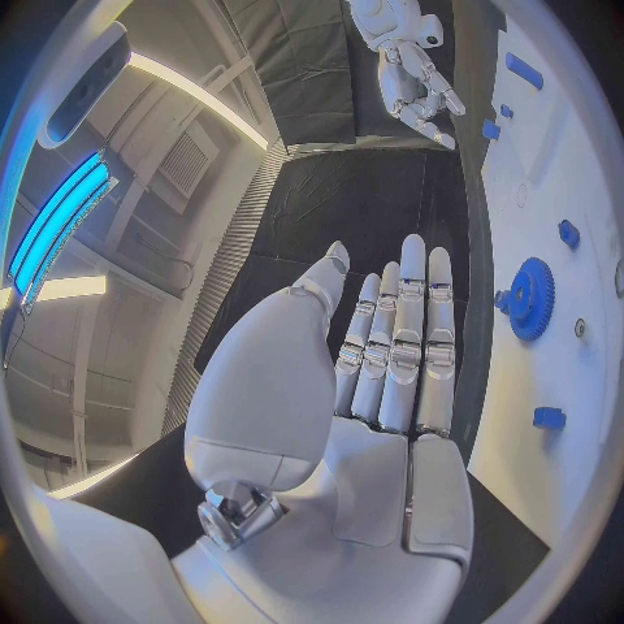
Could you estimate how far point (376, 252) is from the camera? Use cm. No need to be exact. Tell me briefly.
From the lens, point (376, 252) is about 76 centimeters away.
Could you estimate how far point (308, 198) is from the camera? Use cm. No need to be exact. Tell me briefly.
From the lens, point (308, 198) is about 103 centimeters away.
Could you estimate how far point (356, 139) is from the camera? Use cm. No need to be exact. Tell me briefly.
From the lens, point (356, 139) is about 103 centimeters away.
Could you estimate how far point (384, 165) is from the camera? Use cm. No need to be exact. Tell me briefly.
From the lens, point (384, 165) is about 86 centimeters away.
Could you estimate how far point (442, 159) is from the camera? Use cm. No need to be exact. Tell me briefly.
From the lens, point (442, 159) is about 70 centimeters away.
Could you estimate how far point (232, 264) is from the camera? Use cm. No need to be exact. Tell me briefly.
From the lens, point (232, 264) is about 119 centimeters away.
